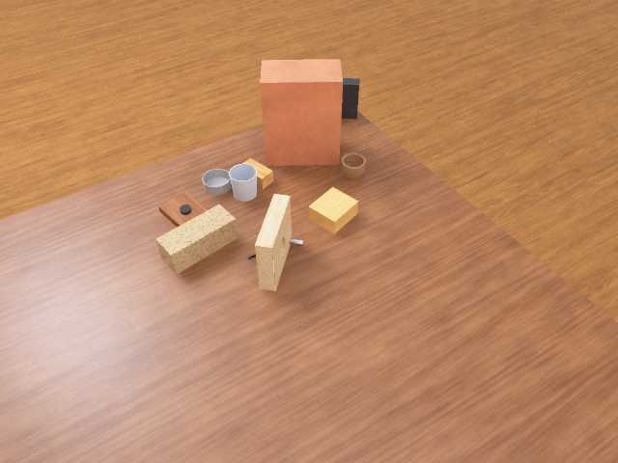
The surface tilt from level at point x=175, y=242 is 0 degrees.
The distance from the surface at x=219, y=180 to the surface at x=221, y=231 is 0.173 metres.
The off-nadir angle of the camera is 44 degrees.
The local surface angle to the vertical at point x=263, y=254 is 0 degrees.
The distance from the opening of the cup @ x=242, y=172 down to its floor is 0.048 metres.
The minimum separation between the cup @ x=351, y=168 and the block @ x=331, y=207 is 0.058 metres.
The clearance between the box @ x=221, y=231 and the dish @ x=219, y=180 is 0.074 metres.
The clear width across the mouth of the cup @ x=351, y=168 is 0.038 metres.
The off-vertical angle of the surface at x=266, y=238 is 90 degrees.
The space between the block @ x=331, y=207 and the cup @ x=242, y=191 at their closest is 0.113 metres.
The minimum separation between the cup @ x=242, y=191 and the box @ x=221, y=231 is 0.060 metres.
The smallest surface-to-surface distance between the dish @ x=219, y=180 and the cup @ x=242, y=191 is 0.008 metres.
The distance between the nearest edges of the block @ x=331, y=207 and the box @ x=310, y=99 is 0.099 metres.
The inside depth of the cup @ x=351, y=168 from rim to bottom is 0.033 metres.
